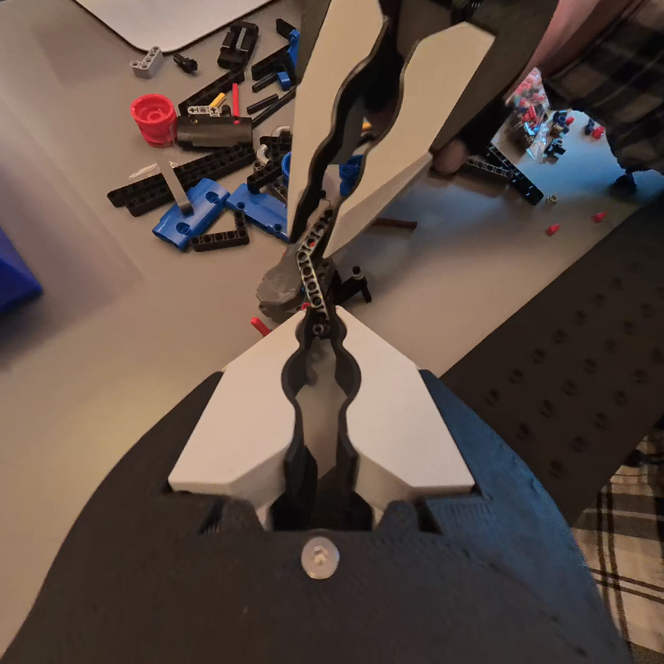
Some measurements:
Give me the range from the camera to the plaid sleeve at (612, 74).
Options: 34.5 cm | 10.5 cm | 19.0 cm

19.0 cm

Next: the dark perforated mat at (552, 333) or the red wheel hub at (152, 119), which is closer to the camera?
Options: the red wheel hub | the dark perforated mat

the dark perforated mat

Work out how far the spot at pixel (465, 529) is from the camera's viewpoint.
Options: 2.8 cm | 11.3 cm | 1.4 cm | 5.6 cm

5.6 cm

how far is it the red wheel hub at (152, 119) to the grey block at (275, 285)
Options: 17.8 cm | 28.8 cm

17.8 cm

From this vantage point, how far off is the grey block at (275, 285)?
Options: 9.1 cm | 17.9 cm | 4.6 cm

17.9 cm

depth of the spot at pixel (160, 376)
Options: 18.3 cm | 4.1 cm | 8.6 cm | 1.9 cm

18.3 cm

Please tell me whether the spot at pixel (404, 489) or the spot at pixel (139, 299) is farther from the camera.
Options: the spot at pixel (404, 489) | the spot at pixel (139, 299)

the spot at pixel (139, 299)

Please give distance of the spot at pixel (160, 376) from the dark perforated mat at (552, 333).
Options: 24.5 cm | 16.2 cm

24.5 cm

